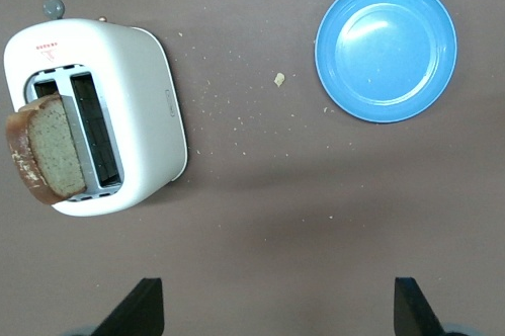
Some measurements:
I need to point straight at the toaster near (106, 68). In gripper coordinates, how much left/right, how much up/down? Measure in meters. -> 0.205 meters left, 0.115 meters up.
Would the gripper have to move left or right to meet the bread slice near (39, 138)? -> Left.
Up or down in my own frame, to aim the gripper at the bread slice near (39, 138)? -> Up.
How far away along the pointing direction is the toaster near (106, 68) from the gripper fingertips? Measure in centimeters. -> Approx. 26.9 centimeters.
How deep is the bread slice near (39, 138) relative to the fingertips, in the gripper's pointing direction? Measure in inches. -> Approx. 8.7 inches.
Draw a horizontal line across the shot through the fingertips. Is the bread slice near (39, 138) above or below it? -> Above.
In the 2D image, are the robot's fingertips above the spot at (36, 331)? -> Yes.
